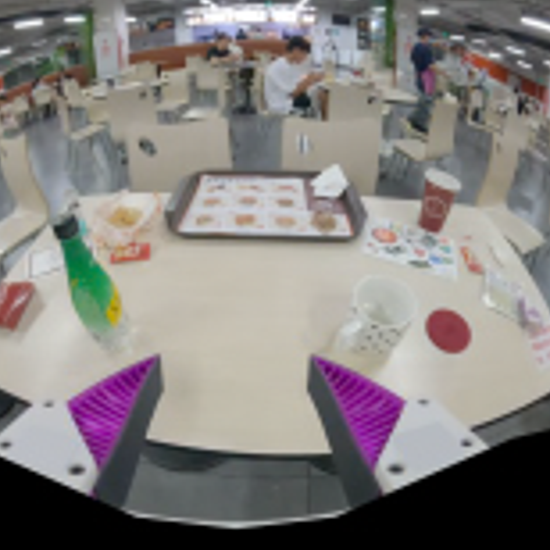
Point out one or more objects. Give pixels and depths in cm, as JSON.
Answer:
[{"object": "bench", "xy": [248, 330], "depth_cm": 44.8}, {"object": "dark tray", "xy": [269, 205], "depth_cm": 69.1}]

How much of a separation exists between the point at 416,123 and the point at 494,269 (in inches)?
92.82

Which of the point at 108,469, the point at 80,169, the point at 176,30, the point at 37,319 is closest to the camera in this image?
the point at 108,469

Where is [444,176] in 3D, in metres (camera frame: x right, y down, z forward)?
(0.390, -0.207, 0.602)

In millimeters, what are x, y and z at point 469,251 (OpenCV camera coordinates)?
(448, -40, 608)

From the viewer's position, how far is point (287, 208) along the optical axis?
68.5cm

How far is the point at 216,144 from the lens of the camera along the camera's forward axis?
89.9cm

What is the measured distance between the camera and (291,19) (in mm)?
5273

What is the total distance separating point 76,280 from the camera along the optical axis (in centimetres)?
30.3

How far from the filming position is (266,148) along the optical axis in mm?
3088

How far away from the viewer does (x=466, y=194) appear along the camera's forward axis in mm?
2514

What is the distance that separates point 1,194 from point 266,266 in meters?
3.536

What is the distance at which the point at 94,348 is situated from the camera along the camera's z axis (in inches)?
15.71

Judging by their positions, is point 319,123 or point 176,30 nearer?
point 319,123

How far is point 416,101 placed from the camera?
206.1 cm

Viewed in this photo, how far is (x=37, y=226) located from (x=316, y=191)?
1.266 meters

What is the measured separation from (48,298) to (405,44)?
280.75 inches

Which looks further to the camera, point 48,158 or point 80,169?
point 48,158
